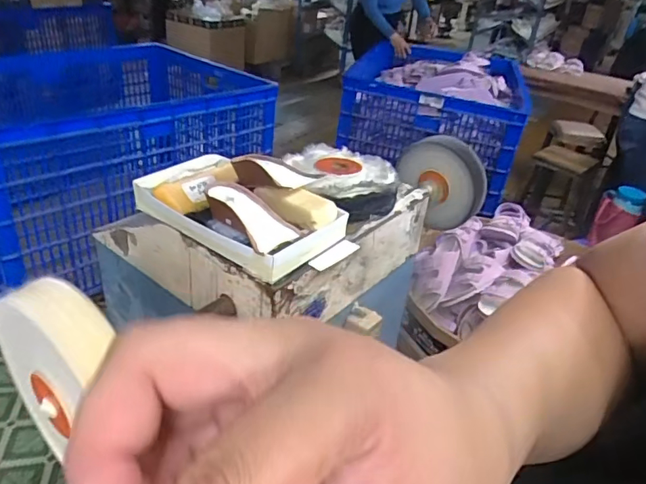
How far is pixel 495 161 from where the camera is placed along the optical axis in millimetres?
2492

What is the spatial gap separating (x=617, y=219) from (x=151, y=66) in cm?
226.5

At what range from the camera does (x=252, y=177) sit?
33.21 inches

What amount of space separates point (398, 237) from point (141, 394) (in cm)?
89.0

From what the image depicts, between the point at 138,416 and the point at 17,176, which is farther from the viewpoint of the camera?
the point at 17,176

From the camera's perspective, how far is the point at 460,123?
8.453 ft

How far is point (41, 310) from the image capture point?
1.840 feet

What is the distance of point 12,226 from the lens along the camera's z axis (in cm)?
159.0

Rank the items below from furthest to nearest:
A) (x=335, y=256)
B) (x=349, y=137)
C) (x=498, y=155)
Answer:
(x=349, y=137), (x=498, y=155), (x=335, y=256)

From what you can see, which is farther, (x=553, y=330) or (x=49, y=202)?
(x=49, y=202)

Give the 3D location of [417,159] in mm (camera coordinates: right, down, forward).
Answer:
(243, -211, 1289)

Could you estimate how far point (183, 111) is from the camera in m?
1.947

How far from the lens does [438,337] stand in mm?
1306

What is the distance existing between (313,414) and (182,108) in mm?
1954

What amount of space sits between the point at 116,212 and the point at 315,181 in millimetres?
1288

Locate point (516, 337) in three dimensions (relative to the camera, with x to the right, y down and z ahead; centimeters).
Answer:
(12.4, 6.1, 32.1)

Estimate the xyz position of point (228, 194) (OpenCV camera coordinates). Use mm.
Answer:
(-144, -72, 775)

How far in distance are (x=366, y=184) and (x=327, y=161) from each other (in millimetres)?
133

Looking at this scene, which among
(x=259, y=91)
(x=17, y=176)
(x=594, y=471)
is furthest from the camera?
(x=259, y=91)

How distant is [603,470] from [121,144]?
176.0 cm

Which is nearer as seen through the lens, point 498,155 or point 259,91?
point 259,91

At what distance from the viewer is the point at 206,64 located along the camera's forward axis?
98.10 inches

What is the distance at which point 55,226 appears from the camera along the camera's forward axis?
1.704 metres
